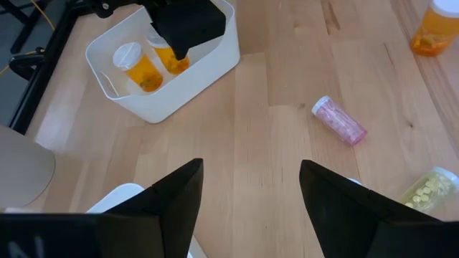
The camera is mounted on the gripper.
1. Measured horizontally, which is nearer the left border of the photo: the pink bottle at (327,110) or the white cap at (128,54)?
the white cap
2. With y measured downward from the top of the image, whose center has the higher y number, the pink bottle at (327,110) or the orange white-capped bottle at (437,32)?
the pink bottle
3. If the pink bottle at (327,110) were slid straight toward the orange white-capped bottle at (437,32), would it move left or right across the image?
right
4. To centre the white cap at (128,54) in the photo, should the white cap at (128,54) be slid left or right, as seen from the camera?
right
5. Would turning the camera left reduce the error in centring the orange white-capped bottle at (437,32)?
no
